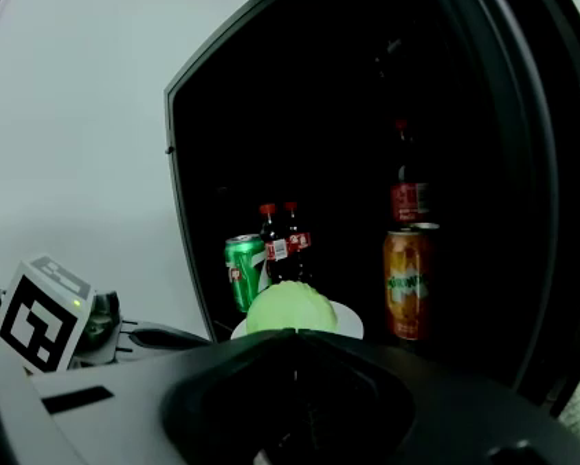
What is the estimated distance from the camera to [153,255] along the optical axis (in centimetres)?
50.0

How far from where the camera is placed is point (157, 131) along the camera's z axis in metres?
0.514

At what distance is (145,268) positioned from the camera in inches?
19.00

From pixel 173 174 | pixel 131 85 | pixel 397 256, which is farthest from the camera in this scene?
pixel 131 85

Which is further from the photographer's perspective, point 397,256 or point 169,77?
point 169,77

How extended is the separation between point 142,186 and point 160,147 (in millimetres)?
124

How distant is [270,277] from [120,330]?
0.211 meters

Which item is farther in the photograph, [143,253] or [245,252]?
[143,253]

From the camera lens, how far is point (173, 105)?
0.258 metres

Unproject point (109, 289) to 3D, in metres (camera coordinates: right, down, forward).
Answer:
(-0.449, 0.140, 0.416)

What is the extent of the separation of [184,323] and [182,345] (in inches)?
17.10

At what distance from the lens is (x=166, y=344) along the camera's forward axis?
0.179 metres

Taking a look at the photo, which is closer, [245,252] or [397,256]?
[397,256]

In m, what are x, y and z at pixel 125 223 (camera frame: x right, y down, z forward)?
(-0.421, -0.023, 0.458)

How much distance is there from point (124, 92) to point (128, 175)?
0.848ft

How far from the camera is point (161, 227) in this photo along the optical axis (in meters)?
0.518

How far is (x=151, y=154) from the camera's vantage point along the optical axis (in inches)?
19.89

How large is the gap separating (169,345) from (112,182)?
0.488 m

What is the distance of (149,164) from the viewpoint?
500mm

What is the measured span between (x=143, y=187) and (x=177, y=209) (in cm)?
30.7

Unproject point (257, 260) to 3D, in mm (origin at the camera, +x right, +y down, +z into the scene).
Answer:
(-47, 41, 298)

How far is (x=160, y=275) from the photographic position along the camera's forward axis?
506 millimetres

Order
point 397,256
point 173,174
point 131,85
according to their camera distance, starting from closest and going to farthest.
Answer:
point 397,256
point 173,174
point 131,85
